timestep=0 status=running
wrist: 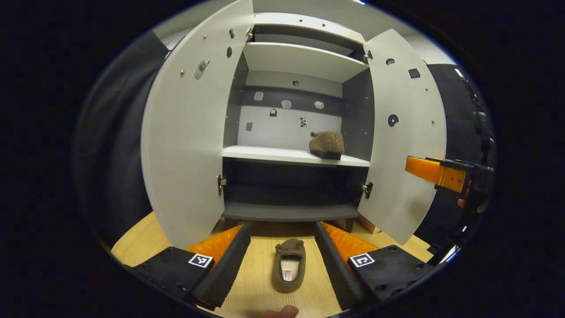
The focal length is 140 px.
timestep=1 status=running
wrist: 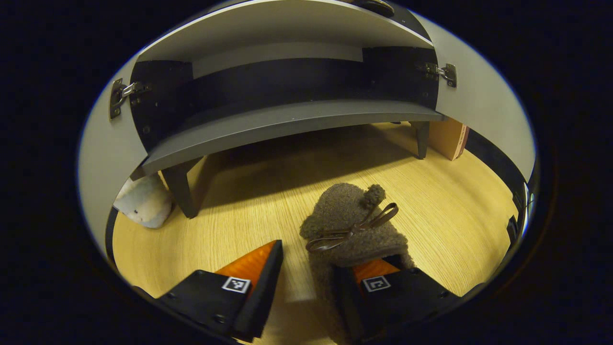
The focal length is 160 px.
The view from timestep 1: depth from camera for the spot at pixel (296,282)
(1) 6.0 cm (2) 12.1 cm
2
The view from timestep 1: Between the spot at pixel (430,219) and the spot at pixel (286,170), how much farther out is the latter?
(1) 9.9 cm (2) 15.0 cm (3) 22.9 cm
1
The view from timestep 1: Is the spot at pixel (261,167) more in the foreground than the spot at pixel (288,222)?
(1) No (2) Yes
1
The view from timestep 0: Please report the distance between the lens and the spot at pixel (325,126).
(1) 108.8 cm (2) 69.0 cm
2
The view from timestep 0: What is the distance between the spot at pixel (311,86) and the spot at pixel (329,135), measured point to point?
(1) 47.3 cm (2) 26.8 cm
1
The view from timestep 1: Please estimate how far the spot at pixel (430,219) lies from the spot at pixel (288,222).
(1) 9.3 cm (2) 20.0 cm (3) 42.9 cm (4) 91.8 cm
2
